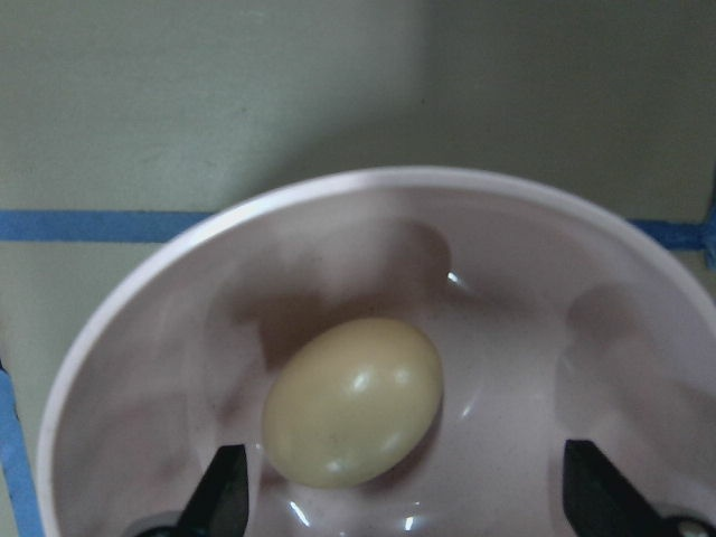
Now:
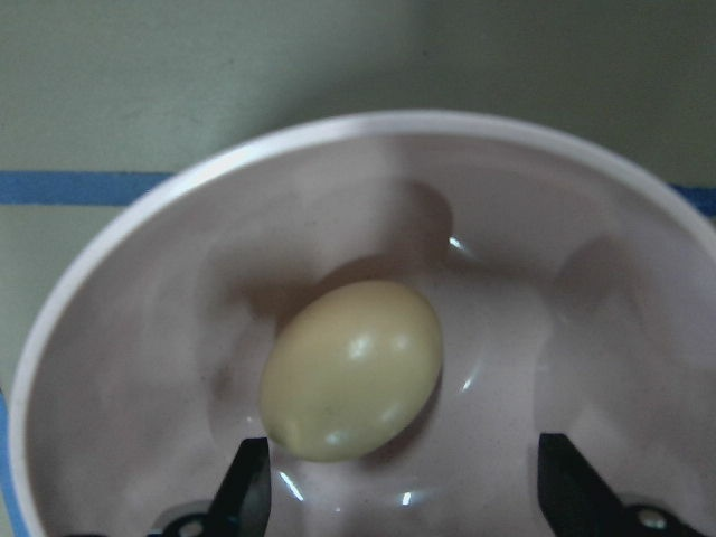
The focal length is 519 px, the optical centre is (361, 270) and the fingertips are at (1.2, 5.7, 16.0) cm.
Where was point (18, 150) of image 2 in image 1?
[44, 191]
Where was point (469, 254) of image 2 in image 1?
[467, 288]
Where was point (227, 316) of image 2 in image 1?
[235, 348]
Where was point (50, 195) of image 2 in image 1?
[73, 232]
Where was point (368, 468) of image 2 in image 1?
[372, 494]
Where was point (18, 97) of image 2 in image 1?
[45, 143]
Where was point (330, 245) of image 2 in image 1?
[332, 280]
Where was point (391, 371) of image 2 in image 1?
[392, 401]
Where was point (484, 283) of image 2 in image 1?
[483, 315]
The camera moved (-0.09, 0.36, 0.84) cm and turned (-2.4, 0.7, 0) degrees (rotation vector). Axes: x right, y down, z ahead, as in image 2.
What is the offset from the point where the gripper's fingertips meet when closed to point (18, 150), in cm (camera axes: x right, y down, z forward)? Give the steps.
Match in image 1: (44, 191)
Lens distortion: small
Corrected for the turn = (44, 191) rotated by (2.4, -0.7, 0) degrees = (33, 168)
Parallax in y = 168 − 150 = 18 px
Pixels from centre = 168 − 270 = -102 px
Depth = (focal length × move down − pixels from centre × move ahead) ÷ parallax = (519 × 0.36 − (-102) × 0.84) ÷ 18 = (186.84 − (-85.68)) ÷ 18 = 272.52 ÷ 18 = 15.1 cm
Right of the camera = (x − centre x) × depth ÷ focal length = (18 − 361) × 15.1 ÷ 519 = -10.0 cm
Down from the camera = (y − centre y) × depth ÷ focal length = (150 − 270) × 15.1 ÷ 519 = -3.5 cm
From the fingertips = (right, down, depth) − fingertips = (-10.0, -3.5, 15.1) − (1.2, 5.7, 16.0) = (-11.2, -9.2, -0.9) cm
Between the fingers? no
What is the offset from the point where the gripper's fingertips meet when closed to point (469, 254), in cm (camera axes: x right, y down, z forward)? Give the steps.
Match in image 1: (467, 288)
Lens distortion: small
Corrected for the turn = (467, 288) rotated by (2.4, -0.7, 0) degrees = (460, 266)
Parallax in y = 266 − 254 = 12 px
Pixels from centre = 266 − 270 = -4 px
Depth = (focal length × move down − pixels from centre × move ahead) ÷ parallax = (519 × 0.36 − (-4) × 0.84) ÷ 12 = (186.84 − (-3.36)) ÷ 12 = 190.2 ÷ 12 = 15.8 cm
Right of the camera = (x − centre x) × depth ÷ focal length = (469 − 361) × 15.8 ÷ 519 = 3.3 cm
Down from the camera = (y − centre y) × depth ÷ focal length = (254 − 270) × 15.8 ÷ 519 = -0.5 cm
From the fingertips = (right, down, depth) − fingertips = (3.3, -0.5, 15.8) − (1.2, 5.7, 16.0) = (2.1, -6.2, -0.2) cm
Between the fingers? no
